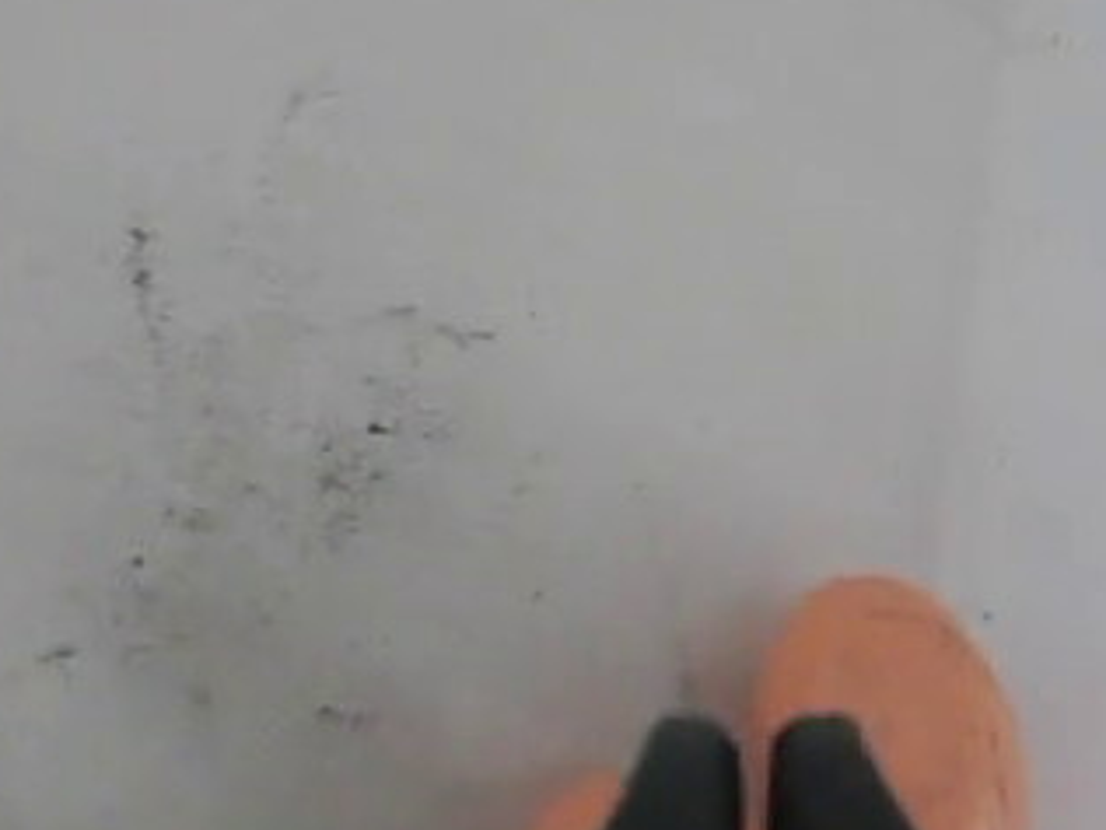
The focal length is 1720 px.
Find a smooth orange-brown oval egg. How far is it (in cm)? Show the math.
Location: (876, 653)
Edges: (789, 620), (1027, 811)
Span in the image = √((1027 − 789)² + (811 − 620)²) = 305 px
Actual span ≈ 4.6 cm
Distance from the camera = focal length × actual span / span in the image = 1720 × 4.6 / 305 = 25.9 cm
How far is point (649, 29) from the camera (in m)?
0.312
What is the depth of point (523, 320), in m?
0.295
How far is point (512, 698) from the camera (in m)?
0.284
